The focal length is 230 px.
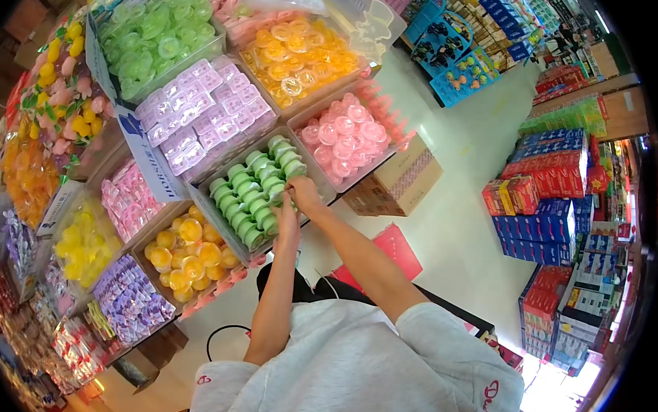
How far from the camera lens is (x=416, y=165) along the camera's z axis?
93.3cm

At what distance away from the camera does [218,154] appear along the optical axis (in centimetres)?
51.0

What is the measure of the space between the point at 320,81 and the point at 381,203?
1.991ft

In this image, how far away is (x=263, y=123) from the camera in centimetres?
53.1

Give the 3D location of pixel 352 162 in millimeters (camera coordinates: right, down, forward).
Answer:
(70, -129, 674)

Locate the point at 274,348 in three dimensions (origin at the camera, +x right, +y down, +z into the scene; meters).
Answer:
(-0.099, 0.275, 0.372)

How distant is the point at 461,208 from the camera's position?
192.4 cm

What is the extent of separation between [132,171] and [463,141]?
2241 millimetres

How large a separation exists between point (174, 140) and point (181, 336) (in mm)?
1392

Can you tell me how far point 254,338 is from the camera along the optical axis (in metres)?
0.37

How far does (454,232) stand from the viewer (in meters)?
1.97

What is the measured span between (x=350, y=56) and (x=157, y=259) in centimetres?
80.6

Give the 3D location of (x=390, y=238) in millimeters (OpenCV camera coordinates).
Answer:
(430, 223, 1549)

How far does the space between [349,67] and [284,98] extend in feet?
0.72

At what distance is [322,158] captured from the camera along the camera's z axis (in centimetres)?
64.9

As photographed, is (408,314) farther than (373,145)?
No

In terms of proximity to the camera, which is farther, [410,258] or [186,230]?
[410,258]

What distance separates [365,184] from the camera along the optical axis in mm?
1016

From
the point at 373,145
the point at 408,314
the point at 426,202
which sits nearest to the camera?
the point at 408,314

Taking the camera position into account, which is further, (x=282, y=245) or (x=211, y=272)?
(x=211, y=272)

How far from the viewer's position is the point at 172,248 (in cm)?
56.6

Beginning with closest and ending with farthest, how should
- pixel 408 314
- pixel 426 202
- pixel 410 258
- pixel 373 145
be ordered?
1. pixel 408 314
2. pixel 373 145
3. pixel 410 258
4. pixel 426 202

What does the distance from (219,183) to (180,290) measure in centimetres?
34.0
